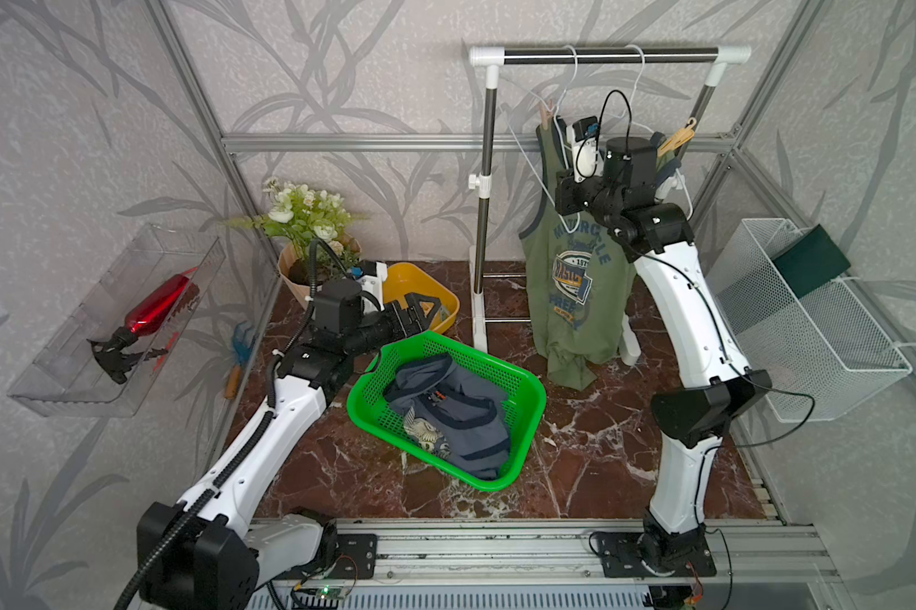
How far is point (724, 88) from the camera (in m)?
0.885
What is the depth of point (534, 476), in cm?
84.4
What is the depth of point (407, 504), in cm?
81.1
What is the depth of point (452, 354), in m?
0.943
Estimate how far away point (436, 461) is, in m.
0.771
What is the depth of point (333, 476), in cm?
84.6
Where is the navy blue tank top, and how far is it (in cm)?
(460, 415), 81.4 cm
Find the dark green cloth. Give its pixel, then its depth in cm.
(805, 266), 70.8 cm
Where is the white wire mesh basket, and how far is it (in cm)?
(832, 345), 60.5 cm
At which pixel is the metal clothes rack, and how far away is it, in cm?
(716, 56), 64.3 cm
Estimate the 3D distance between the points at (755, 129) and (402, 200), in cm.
84.1
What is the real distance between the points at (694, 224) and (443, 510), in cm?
97.1
